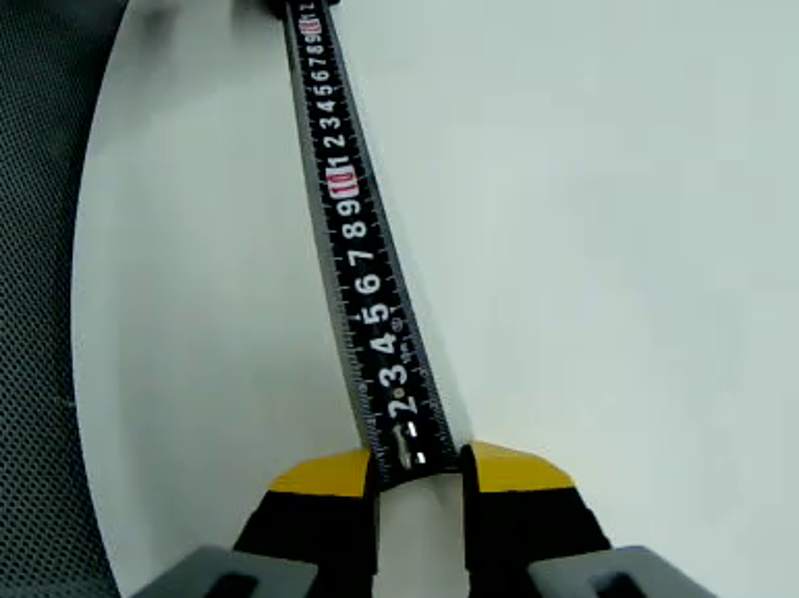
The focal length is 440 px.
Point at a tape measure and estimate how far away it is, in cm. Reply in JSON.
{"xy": [387, 370], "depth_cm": 12.4}
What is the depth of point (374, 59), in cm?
19.8
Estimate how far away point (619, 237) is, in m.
0.155
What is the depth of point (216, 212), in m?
0.170
